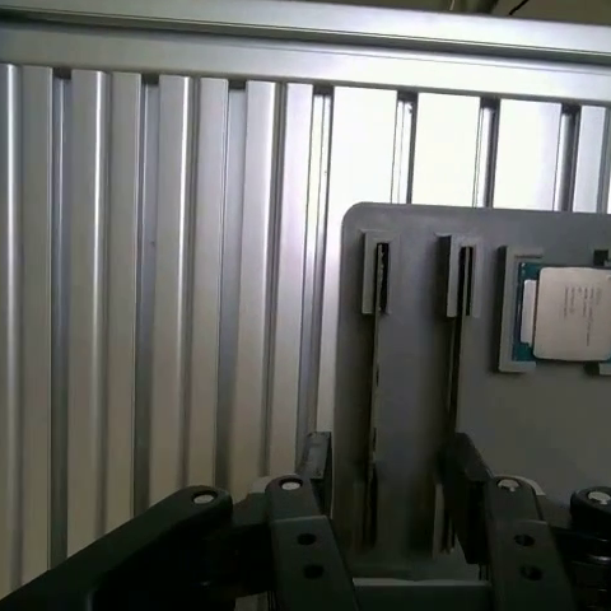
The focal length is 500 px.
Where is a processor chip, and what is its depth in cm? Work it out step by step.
Location: (577, 317)
Opposite edges: (577, 267), (577, 360)
Apparent size = 360 - 267 = 93 px
Actual size ≈ 4.2 cm
Depth = focal length · actual size / apparent size = 500 · 4.2 / 93 = 22.6 cm
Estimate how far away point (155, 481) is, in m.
0.239
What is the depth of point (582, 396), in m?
0.243
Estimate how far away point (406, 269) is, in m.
0.236
